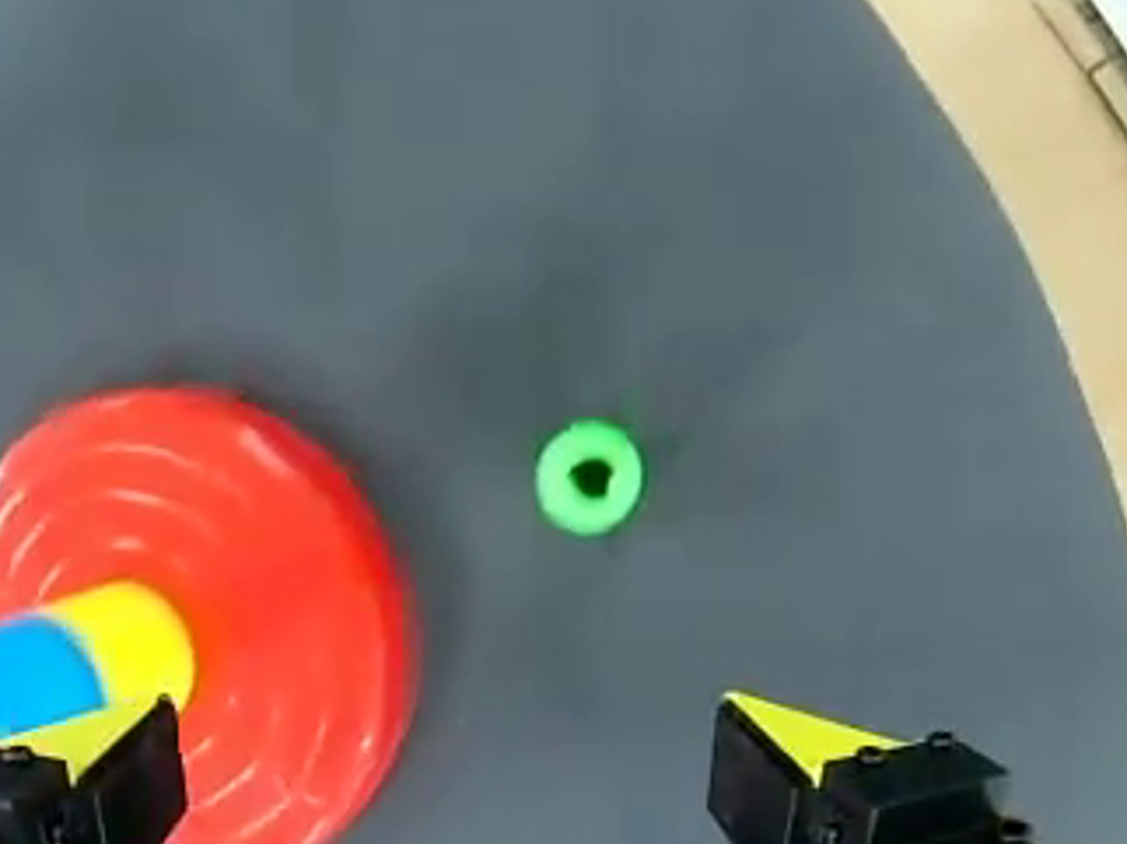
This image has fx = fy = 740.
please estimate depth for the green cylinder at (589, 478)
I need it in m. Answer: About 0.174 meters
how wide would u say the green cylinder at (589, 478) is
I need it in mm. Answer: About 25 millimeters
